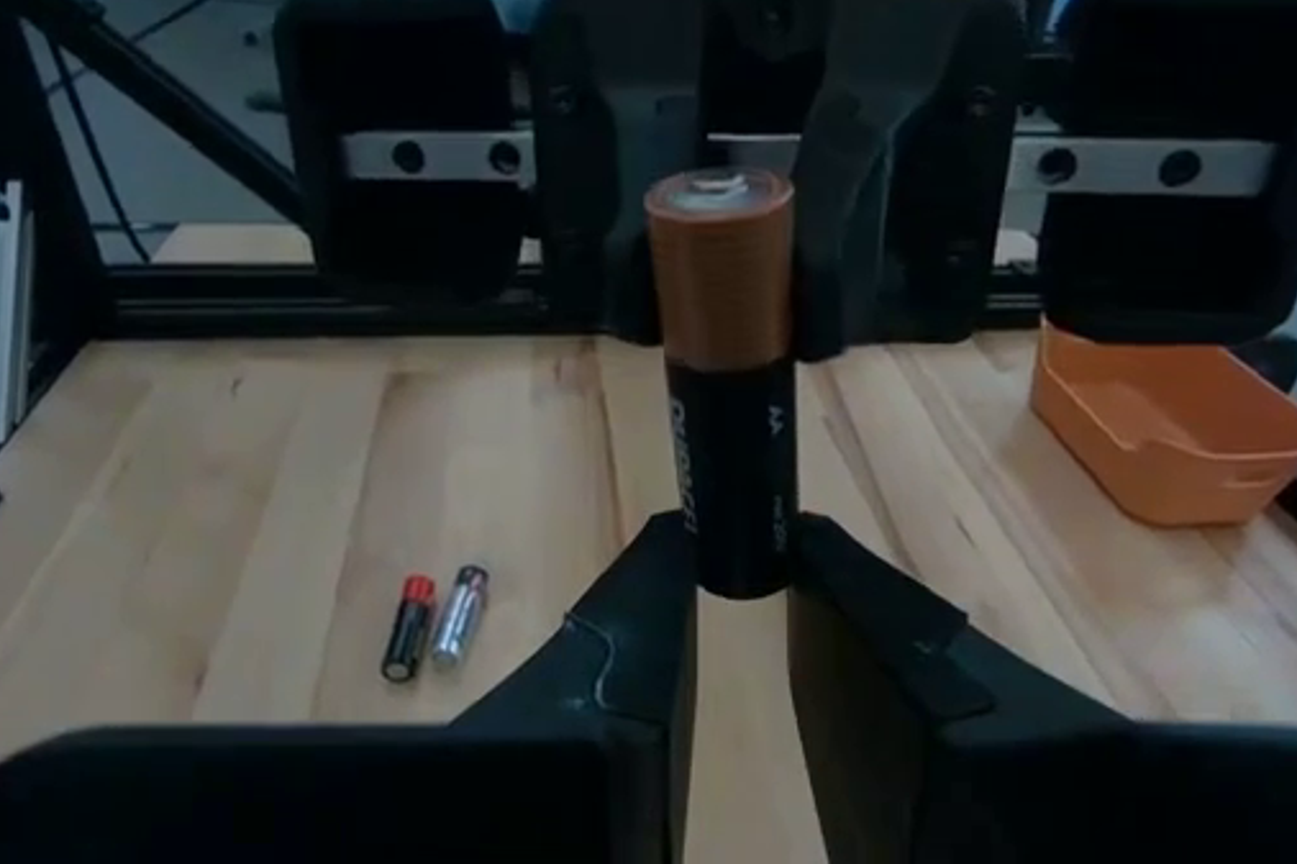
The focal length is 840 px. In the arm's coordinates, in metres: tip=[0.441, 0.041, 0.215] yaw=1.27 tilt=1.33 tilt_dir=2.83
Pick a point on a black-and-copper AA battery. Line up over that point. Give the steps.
Black-and-copper AA battery: pixel (721, 208)
Where the gripper would land: (729, 549)
Offset right in the picture: about -0.006 m
Offset up in the picture: about 0.001 m
Picture right, in the arm's axes = (cos(yaw), sin(yaw)) = (cos(1.27), sin(1.27)) = (0.296, 0.955)
Picture up, in the arm's axes = (-sin(yaw), cos(yaw)) = (-0.955, 0.296)
Move = offset right * picture right + offset up * picture up = -0.006 * (0.296, 0.955) + 0.001 * (-0.955, 0.296) = (-0.003, -0.005) m
Target = tip + move = (0.441, 0.041) + (-0.003, -0.005) = (0.438, 0.036) m
Length of the move = sqrt((-0.003)^2 + (-0.005)^2) = 0.006 m
Lined up before the move (within 0.02 m)? 0.006 < 0.02, so yes
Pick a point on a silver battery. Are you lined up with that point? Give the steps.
Silver battery: pixel (457, 621)
Where the gripper would land: (729, 549)
Offset right in the picture: about -0.085 m
Offset up in the picture: about 0.164 m, ignoring height (the point only appears below the landing spot because of the viewpoint)
Picture right, in the arm's axes = (cos(yaw), sin(yaw)) = (cos(1.27), sin(1.27)) = (0.296, 0.955)
Picture up, in the arm's axes = (-sin(yaw), cos(yaw)) = (-0.955, 0.296)
Move = offset right * picture right + offset up * picture up = -0.085 * (0.296, 0.955) + 0.164 * (-0.955, 0.296) = (-0.182, -0.033) m
Target = tip + move = (0.441, 0.041) + (-0.182, -0.033) = (0.259, 0.008) m
Length of the move = sqrt((-0.182)^2 + (-0.033)^2) = 0.185 m
Lined up (within 0.02 m)? 0.185 >= 0.02, so no
